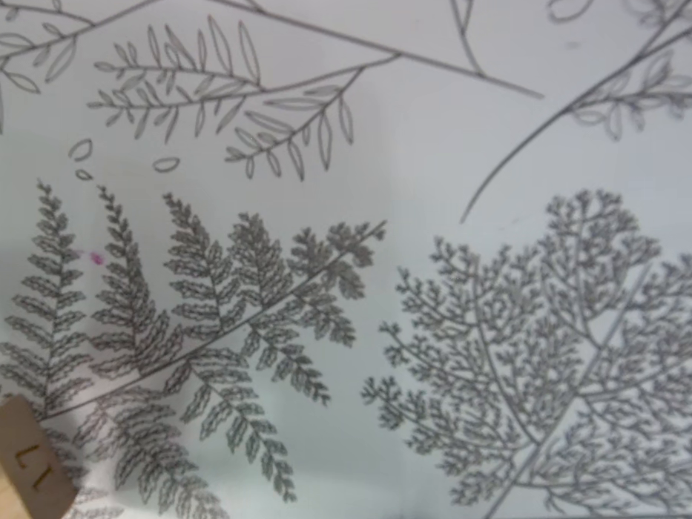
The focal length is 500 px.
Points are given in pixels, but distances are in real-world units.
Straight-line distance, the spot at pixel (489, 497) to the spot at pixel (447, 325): 33 mm.
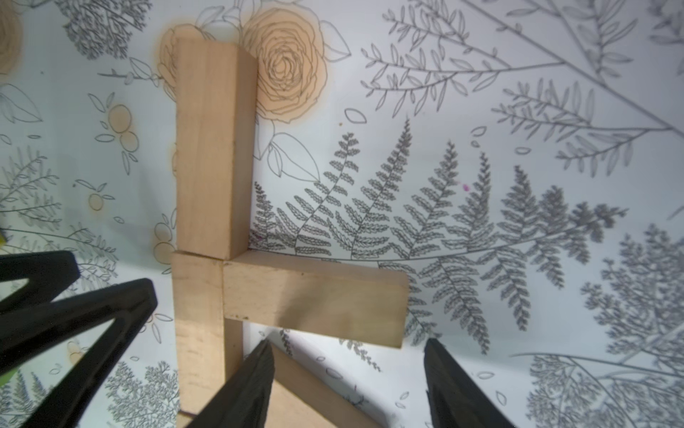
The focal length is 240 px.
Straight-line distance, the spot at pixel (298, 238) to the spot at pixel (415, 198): 53 mm.
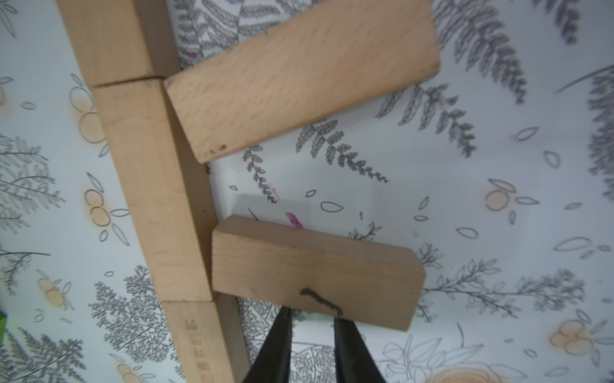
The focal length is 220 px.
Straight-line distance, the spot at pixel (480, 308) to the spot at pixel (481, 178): 52 mm.
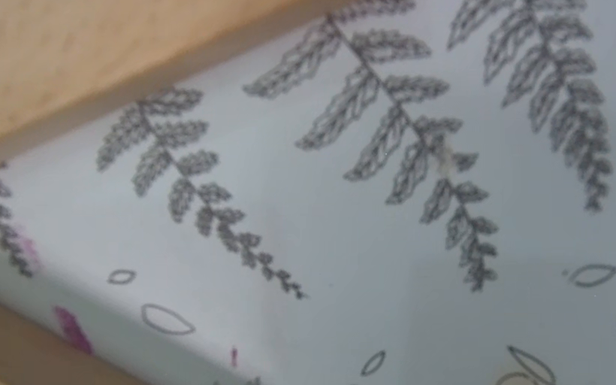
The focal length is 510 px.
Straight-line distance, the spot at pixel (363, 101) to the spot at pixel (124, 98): 32 mm.
